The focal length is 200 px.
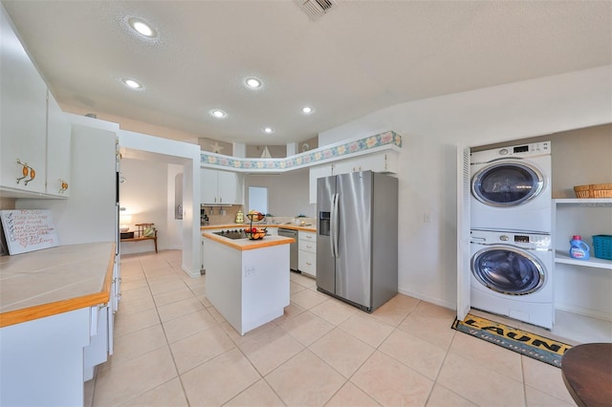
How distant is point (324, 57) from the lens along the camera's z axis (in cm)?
200

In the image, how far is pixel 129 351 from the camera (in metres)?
1.71

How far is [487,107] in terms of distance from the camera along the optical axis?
7.55 feet

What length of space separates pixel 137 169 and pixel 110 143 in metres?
3.86

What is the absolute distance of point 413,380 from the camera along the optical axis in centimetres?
145

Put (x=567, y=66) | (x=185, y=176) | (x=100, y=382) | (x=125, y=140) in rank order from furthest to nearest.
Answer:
(x=185, y=176), (x=125, y=140), (x=567, y=66), (x=100, y=382)

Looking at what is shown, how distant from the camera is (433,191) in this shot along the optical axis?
2607mm

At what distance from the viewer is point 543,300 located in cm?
197

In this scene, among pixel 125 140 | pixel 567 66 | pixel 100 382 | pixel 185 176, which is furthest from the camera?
pixel 185 176

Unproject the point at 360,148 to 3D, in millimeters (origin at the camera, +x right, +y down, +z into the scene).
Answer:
(808, -808, 2922)

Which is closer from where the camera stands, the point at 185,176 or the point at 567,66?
the point at 567,66

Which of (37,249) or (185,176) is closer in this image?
(37,249)

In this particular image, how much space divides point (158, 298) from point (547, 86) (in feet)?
16.8

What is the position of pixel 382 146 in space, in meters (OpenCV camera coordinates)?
(1.03, -0.77, 2.71)

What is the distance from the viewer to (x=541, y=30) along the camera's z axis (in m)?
1.57

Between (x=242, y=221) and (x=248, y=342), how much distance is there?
3.00 metres

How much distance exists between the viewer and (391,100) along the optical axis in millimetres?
2826

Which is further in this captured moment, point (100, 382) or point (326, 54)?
point (326, 54)

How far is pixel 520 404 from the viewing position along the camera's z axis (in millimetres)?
1278

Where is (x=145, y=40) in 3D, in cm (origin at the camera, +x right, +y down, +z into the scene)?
(-147, -149, 182)

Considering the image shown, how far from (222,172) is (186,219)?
1.18 m

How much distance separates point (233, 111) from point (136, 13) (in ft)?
5.24

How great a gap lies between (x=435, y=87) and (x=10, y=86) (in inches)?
136
